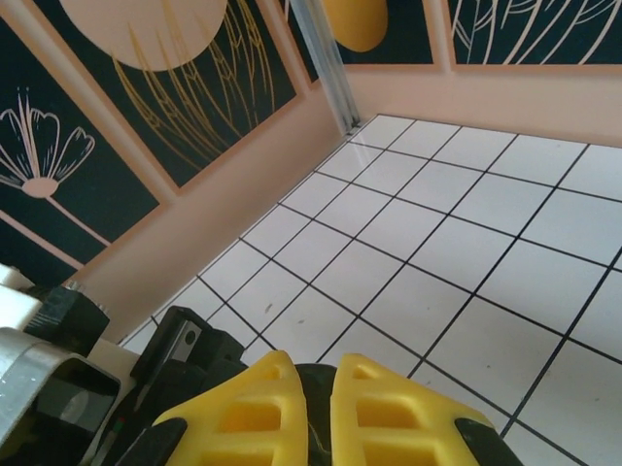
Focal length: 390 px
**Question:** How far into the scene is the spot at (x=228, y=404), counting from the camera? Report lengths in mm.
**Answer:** About 70mm.

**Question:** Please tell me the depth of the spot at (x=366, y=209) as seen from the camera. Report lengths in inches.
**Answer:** About 24.7in.

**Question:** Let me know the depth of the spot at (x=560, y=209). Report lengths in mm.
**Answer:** About 484mm.

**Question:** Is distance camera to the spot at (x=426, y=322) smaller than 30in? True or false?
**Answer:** True.

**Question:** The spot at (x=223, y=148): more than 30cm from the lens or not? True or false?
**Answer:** True.

